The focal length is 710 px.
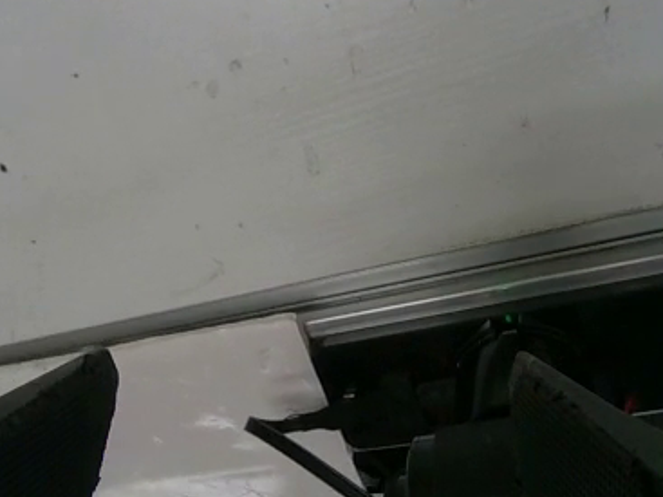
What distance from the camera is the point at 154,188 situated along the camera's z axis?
1.112ft

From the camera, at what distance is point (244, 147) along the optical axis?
1.054 ft

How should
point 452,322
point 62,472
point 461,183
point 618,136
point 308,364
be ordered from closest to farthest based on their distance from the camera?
1. point 62,472
2. point 618,136
3. point 461,183
4. point 452,322
5. point 308,364

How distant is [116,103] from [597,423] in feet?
0.901

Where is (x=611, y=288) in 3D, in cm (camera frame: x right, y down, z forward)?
(12.6, 1.8, 31.7)

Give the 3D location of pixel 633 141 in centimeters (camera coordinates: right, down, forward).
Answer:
(12.3, -4.3, 28.9)

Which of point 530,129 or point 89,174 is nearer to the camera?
point 530,129

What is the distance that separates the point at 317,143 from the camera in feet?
1.031

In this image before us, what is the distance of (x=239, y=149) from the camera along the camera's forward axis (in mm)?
322

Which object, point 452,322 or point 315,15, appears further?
point 452,322

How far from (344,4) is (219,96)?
67 mm

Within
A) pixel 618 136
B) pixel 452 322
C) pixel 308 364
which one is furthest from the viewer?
pixel 308 364

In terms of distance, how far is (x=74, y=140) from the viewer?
13.18 inches

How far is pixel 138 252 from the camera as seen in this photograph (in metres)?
0.358

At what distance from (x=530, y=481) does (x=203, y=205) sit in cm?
24.1

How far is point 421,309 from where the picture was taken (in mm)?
343

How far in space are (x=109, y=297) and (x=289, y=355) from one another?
101 millimetres

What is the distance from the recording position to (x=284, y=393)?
0.375 metres

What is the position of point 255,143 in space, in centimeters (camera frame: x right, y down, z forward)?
(-3.4, -4.6, 32.0)

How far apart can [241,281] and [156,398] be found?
0.097 m

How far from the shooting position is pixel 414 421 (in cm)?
36.9

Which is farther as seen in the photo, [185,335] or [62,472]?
[185,335]
